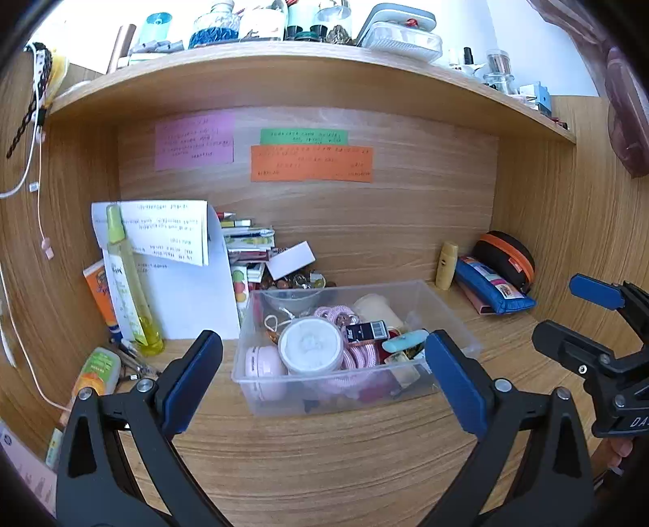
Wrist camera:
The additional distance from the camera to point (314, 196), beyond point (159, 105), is 18cm.
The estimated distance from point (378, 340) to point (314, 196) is 26cm.
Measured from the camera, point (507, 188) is 43cm away.
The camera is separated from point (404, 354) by 25cm.
